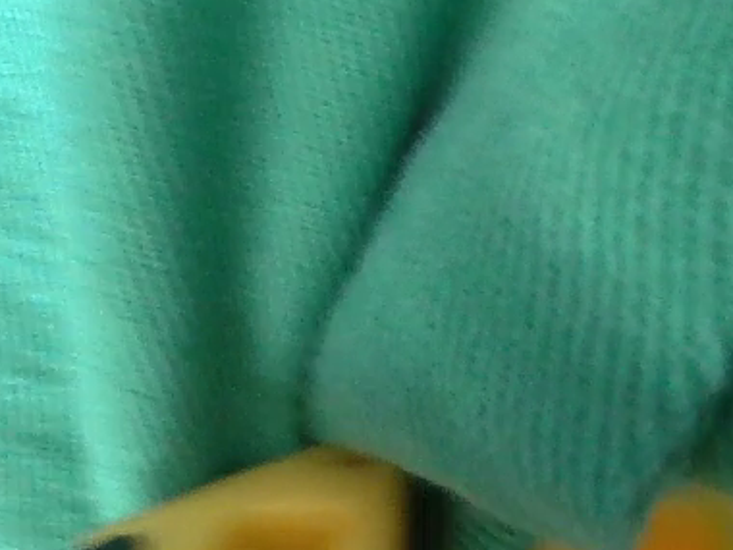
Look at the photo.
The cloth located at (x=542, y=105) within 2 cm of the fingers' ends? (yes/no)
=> no
